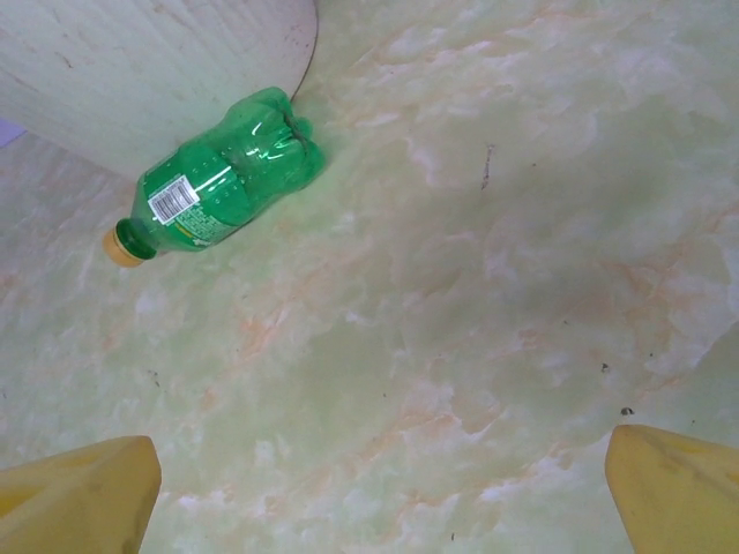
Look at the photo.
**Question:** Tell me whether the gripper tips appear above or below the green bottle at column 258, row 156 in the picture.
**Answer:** In the picture, the gripper tips are below the green bottle at column 258, row 156.

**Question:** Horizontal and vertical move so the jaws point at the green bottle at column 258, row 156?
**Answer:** You'd go 67 mm left and 28 mm up.

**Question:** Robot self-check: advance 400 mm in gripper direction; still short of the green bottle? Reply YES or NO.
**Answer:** NO

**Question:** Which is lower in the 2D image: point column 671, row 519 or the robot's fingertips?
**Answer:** In the 2D image, point column 671, row 519 appears lower than the robot's fingertips.

